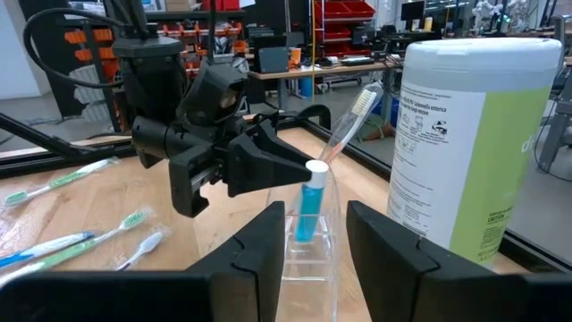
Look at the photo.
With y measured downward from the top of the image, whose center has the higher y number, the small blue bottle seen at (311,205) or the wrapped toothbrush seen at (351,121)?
the small blue bottle
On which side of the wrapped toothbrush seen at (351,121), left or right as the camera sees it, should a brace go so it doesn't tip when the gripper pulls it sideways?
left
